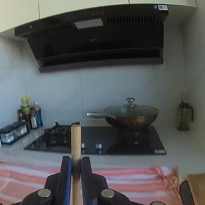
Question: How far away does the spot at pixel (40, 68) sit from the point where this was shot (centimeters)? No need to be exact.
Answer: 113 centimetres

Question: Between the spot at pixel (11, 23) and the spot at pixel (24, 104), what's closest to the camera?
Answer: The spot at pixel (11, 23)

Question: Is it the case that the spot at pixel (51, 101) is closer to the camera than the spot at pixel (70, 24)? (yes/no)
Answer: No

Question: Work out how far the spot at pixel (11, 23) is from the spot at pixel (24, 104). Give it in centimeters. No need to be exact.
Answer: 63 centimetres

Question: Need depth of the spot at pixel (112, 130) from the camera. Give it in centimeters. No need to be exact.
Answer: 106 centimetres

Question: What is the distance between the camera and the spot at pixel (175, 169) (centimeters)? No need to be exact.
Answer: 58 centimetres

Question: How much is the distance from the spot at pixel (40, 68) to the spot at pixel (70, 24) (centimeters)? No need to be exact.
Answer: 43 centimetres

